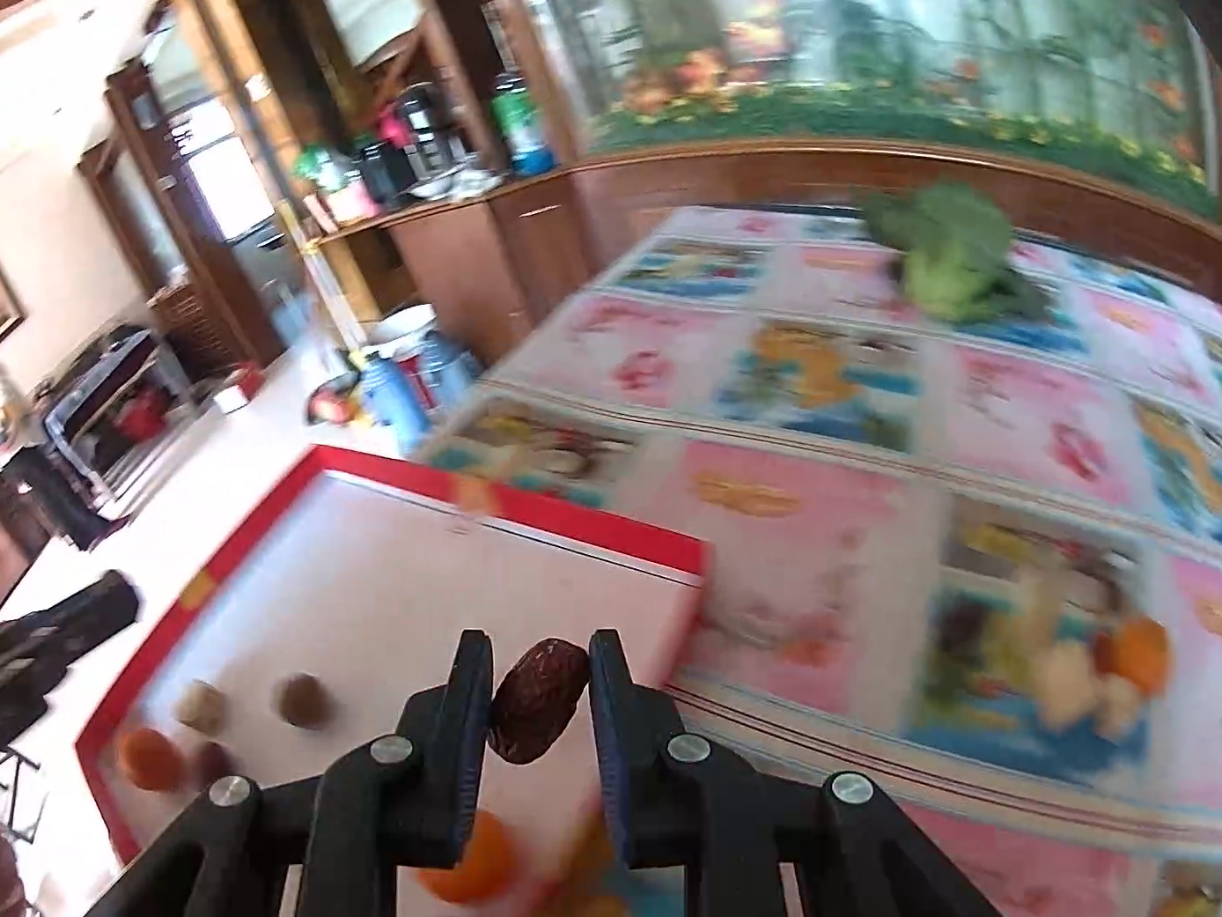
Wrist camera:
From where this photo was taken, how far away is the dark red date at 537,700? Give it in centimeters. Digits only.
11.0

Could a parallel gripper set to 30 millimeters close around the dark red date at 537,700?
yep

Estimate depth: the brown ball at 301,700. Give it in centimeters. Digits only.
20.2

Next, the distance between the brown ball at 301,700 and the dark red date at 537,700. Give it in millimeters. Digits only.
142

